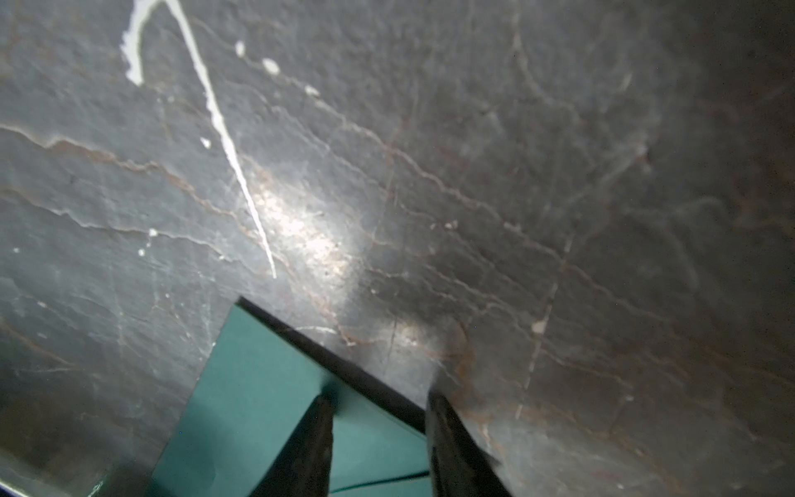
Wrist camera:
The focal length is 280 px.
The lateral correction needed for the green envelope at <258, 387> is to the left.
